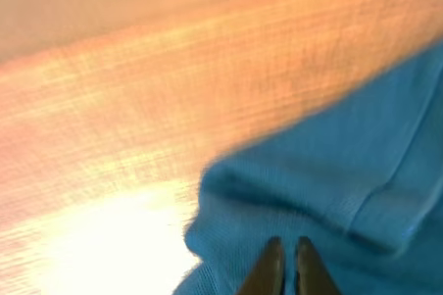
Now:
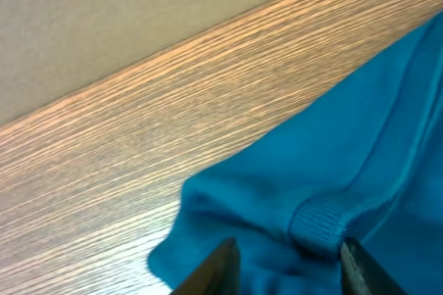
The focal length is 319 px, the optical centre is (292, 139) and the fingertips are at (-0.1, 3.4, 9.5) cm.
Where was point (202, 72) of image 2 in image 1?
[224, 51]
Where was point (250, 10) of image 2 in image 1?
out of view
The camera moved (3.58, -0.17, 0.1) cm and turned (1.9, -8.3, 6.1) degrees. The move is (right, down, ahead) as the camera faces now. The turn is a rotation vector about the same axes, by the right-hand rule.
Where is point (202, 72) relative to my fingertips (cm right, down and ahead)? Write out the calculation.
In image 1: (224, 51)
Lens distortion: small
Without the rotation = (224, 51) rotated by (-1.9, 8.3, -6.1) degrees = (263, 69)
Parallax in x = 263 − 202 = 61 px
Pixels from centre = 263 − 292 = -29 px
Depth = (focal length × move right − pixels from centre × move ahead) ÷ parallax = (319 × 3.58 − (-29) × 0.1) ÷ 61 = (1142.02 − (-2.9)) ÷ 61 = 1144.92 ÷ 61 = 18.8 cm
Right of the camera = (x − centre x) × depth ÷ focal length = (202 − 292) × 18.8 ÷ 319 = -5.3 cm
Down from the camera = (y − centre y) × depth ÷ focal length = (72 − 139) × 18.8 ÷ 319 = -3.9 cm
From the fingertips = (right, down, depth) − fingertips = (-5.3, -3.9, 18.8) − (-0.1, 3.4, 9.5) = (-5.2, -7.3, 9.3) cm
Would closing now pinch that exact spot? no
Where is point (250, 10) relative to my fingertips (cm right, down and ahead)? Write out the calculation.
In image 1: out of view, so can't triangulate
Depth ≈ 19.0 cm
Right of the camera = (x − centre x) × depth ÷ focal length = (250 − 292) × 19.0 ÷ 319 = -2.5 cm
Down from the camera = (y − centre y) × depth ÷ focal length = (10 − 139) × 19.0 ÷ 319 = -7.7 cm
From the fingertips = (right, down, depth) − fingertips = (-2.5, -7.7, 19.0) − (-0.1, 3.4, 9.5) = (-2.4, -11.1, 9.5) cm
Would closing now pinch that exact spot? no
